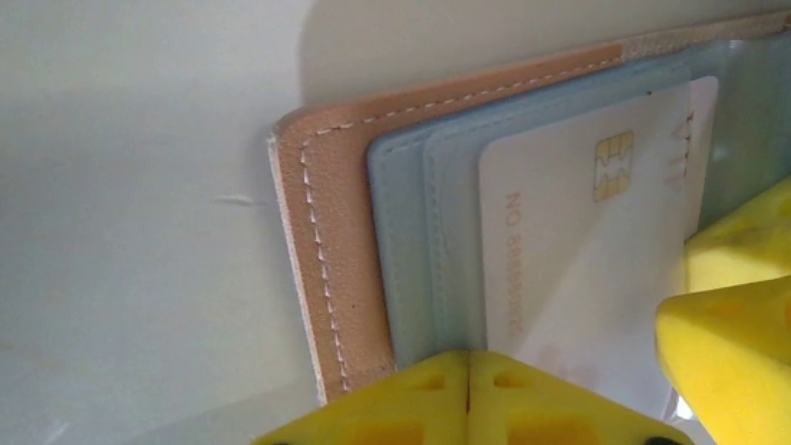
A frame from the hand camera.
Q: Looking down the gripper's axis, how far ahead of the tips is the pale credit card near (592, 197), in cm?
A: 1.6 cm
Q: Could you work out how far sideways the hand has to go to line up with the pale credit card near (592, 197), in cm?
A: right by 2.1 cm
